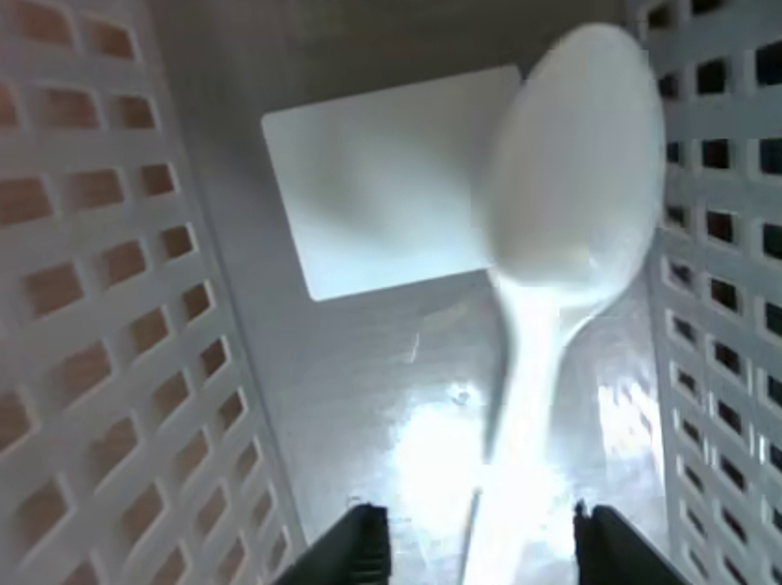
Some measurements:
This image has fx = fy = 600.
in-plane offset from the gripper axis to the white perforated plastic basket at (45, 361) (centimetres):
left: 6.2 / up: 2.9
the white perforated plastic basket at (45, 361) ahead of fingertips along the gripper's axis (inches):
0.2
